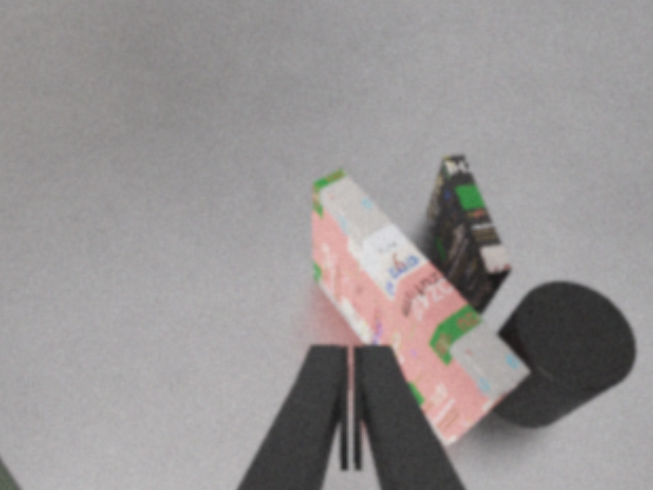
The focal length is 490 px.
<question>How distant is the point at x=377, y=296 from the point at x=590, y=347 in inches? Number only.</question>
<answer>3.7</answer>
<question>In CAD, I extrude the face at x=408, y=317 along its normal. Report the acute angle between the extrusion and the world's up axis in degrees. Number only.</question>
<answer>90</answer>
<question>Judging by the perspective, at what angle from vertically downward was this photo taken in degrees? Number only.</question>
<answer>34</answer>
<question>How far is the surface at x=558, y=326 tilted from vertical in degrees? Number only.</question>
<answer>90</answer>
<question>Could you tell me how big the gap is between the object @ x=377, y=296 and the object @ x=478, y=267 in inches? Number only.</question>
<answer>1.6</answer>
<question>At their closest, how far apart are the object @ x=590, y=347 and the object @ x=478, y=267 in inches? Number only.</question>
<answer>0.6</answer>
